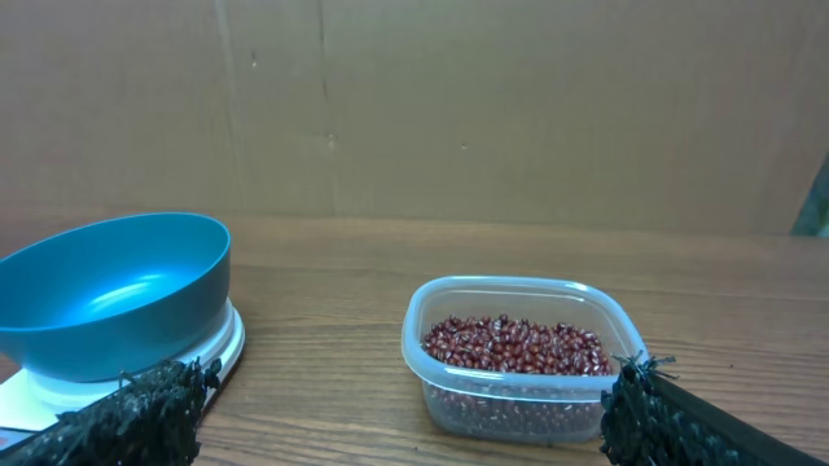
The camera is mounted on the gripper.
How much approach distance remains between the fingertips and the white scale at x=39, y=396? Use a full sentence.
The approach depth from the fingertips to the white scale at x=39, y=396 is about 0.139 metres.
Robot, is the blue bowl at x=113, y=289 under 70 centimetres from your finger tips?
Yes
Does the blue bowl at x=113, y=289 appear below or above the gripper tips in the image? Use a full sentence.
The blue bowl at x=113, y=289 appears above the gripper tips in the image.
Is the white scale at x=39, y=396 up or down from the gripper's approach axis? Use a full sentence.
In the tool frame, the vertical direction toward the white scale at x=39, y=396 is down.
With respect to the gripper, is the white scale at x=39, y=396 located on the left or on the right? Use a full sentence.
To line up with the white scale at x=39, y=396, the gripper must shift left.
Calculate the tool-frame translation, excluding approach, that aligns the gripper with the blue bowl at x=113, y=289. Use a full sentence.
The alignment correction needed for the blue bowl at x=113, y=289 in the gripper's frame is 0.270 metres left and 0.133 metres down.
